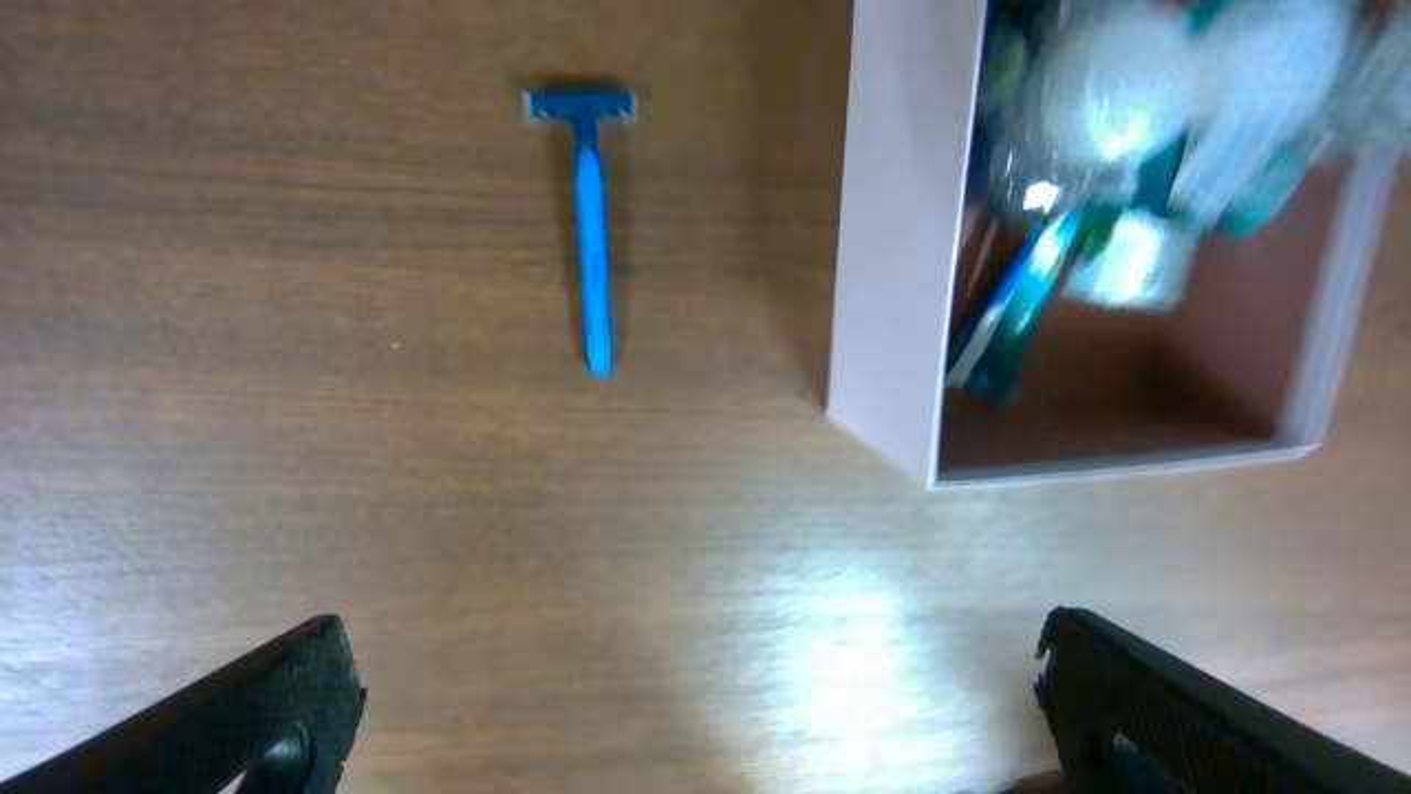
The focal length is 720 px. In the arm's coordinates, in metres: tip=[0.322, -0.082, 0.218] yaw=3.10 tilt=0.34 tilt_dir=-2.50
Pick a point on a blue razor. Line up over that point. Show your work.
Blue razor: pixel (576, 106)
Where the gripper would land: (566, 350)
Error right in the image ≈ 0.006 m
Error up in the image ≈ 0.098 m
Image right, in the arm's axes = (cos(yaw), sin(yaw)) = (cos(3.10), sin(3.10)) = (-0.999, 0.042)
Image up, in the arm's axes = (-sin(yaw), cos(yaw)) = (-0.042, -0.999)
Move = error right × image right + error up × image up = 0.006 × (-0.999, 0.042) + 0.098 × (-0.042, -0.999) = (-0.010, -0.098) m
New position = tip + move = (0.322, -0.082) + (-0.010, -0.098) = (0.312, -0.180) m
Distance to move = √((-0.010)² + (-0.098)²) = 0.099 m
Already lined up (within 0.02 m)? 0.099 ≥ 0.02, so no
